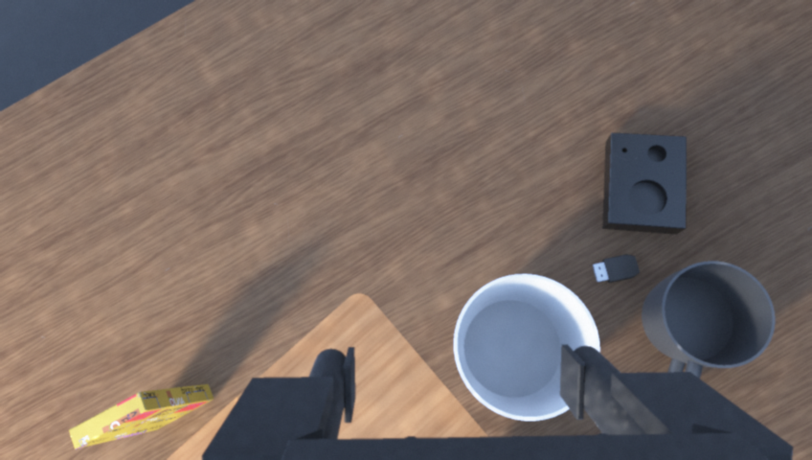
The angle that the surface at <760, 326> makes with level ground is 89°.
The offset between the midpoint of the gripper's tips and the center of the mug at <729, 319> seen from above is 6.9 in.
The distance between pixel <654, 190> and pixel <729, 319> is 4.5 in.
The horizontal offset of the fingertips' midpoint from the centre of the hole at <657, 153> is 8.9 in.
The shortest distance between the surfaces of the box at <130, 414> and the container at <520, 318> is 8.3 in.
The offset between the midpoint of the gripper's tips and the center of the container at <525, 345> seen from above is 1.4 in.
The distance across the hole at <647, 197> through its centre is 1.2 in.
